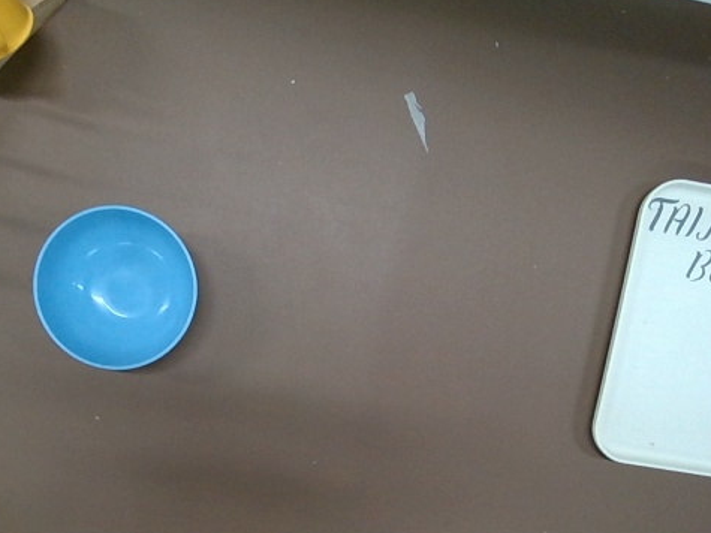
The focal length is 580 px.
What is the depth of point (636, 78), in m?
0.520
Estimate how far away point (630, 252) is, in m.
0.534
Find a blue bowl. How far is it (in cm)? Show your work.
Pixel: (116, 280)
Edges: (115, 205), (115, 369)
Size in pixels = 369 - 205 = 164 px
True size: about 13.7 cm
Distance from the camera = focal length * true size / size in pixels = 580 * 13.7 / 164 = 48.5 cm
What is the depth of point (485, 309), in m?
0.538
